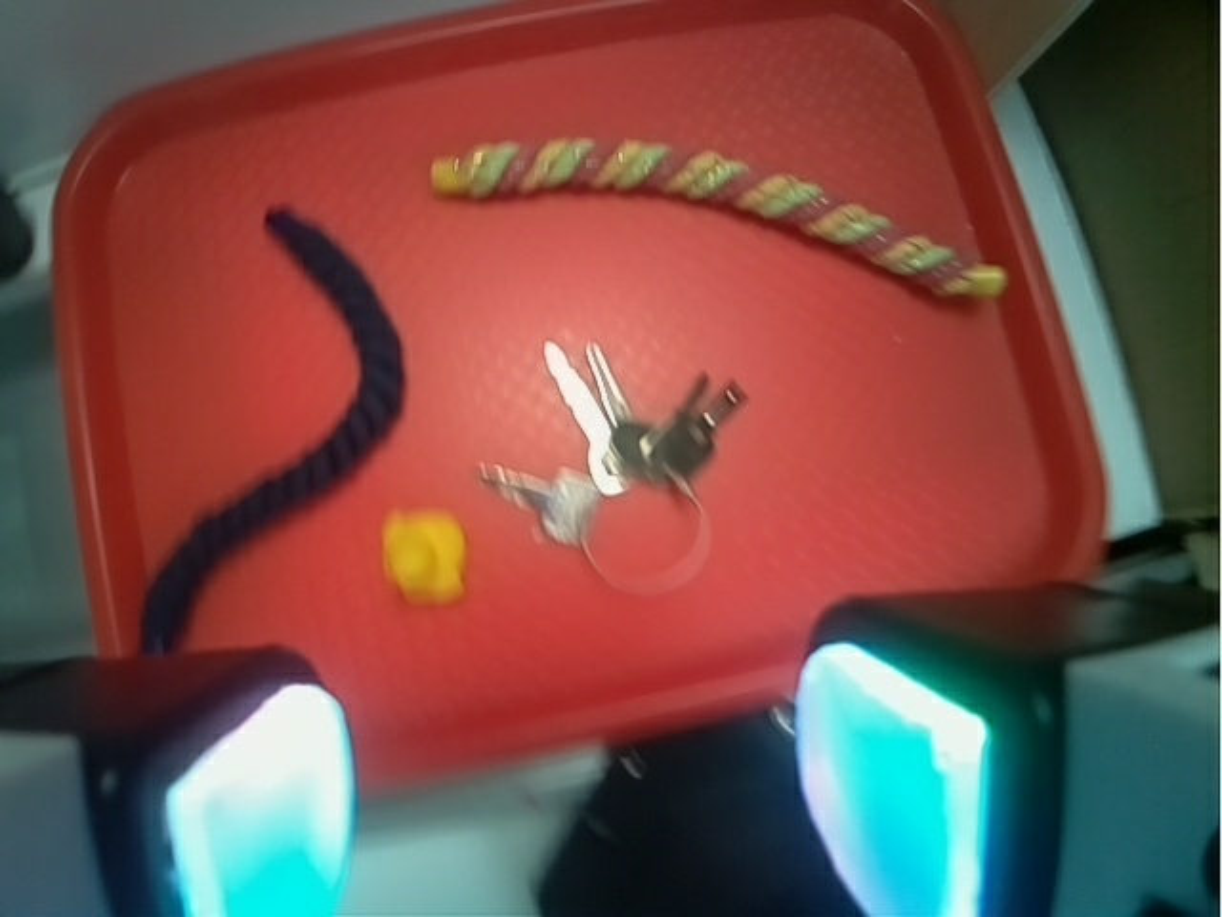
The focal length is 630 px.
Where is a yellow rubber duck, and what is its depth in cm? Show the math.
Location: (422, 543)
Edges: (423, 512), (423, 602)
Span in the image = 602 − 512 = 90 px
Real span ≈ 3.3 cm
Depth = focal length × real span / span in the image = 630 × 3.3 / 90 = 23.1 cm
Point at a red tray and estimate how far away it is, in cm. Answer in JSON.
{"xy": [909, 447], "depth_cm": 25.0}
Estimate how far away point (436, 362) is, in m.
0.250
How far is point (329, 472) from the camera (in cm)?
23.5
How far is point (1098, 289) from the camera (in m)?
0.268
